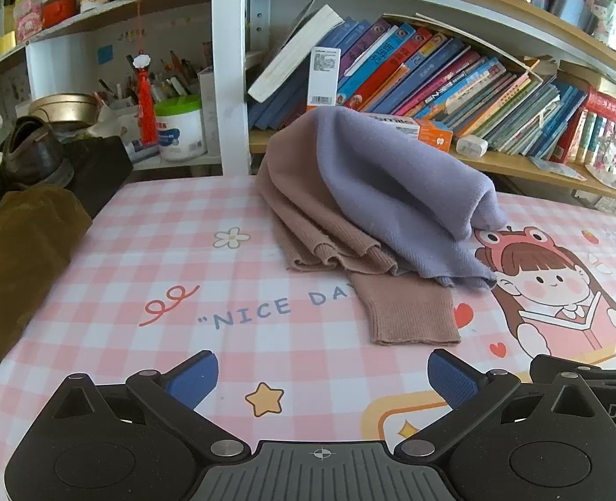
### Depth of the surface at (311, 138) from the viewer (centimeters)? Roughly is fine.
About 30 cm.

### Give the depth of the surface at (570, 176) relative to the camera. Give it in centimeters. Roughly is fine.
About 47 cm.

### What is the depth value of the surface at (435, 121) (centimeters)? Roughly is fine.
About 48 cm.

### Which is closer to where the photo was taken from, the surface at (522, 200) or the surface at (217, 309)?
The surface at (217, 309).

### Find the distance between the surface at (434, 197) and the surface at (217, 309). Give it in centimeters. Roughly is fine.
About 20 cm.

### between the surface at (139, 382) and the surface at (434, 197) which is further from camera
The surface at (434, 197).

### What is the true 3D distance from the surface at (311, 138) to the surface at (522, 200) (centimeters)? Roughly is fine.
About 38 cm.

